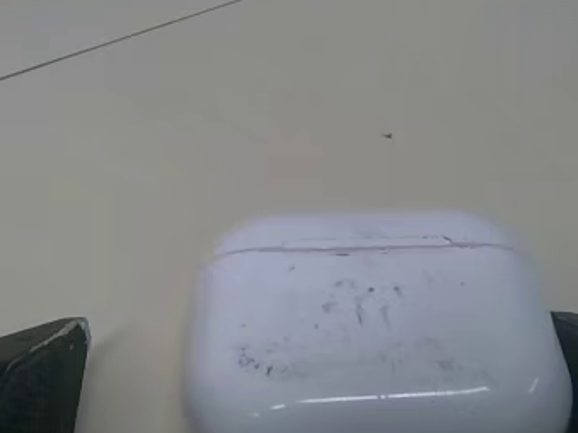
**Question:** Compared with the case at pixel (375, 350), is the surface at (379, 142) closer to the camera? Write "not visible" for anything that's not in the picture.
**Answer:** No.

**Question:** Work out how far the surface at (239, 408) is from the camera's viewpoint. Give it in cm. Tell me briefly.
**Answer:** Close to 7.9 cm.

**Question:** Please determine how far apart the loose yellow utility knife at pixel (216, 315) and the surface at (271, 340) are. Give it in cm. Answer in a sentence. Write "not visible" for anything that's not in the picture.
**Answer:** not visible

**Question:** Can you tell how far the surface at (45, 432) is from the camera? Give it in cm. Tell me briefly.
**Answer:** Maybe 7.7 cm.

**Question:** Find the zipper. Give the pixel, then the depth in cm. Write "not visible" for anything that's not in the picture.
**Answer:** not visible

